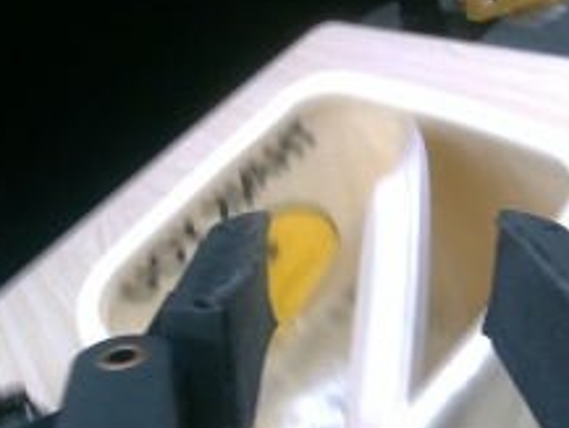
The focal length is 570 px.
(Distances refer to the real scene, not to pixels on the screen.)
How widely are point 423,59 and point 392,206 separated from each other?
1.135 feet

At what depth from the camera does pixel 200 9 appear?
130.6 cm

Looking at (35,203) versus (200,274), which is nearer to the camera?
(200,274)

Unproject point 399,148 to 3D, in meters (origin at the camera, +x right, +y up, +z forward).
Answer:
(0.053, 0.030, 0.256)

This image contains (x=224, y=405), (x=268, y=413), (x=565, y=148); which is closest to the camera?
(x=224, y=405)

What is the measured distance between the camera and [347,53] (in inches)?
23.28

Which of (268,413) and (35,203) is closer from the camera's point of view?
(268,413)

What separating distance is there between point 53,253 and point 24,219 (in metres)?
0.73

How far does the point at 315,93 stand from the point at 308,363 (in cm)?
17.0

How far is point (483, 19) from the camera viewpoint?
1732 millimetres

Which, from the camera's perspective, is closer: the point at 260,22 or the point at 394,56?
the point at 394,56

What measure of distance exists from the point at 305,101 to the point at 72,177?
3.609 ft

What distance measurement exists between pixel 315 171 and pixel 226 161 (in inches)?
2.01

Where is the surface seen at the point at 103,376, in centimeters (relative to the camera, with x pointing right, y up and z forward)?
(-2.0, -1.9, 6.7)

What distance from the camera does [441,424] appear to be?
14.2cm

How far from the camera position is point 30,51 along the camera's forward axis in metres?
1.14

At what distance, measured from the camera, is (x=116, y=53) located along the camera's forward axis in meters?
1.23

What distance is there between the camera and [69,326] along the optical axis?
1.602 feet

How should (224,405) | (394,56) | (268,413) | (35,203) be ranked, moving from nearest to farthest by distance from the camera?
1. (224,405)
2. (268,413)
3. (394,56)
4. (35,203)

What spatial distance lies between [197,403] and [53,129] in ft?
4.08

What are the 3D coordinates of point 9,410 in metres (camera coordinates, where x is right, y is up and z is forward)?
(-0.164, -0.118, 0.353)

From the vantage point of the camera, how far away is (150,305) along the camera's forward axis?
26.3 centimetres

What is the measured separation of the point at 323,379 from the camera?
0.34m
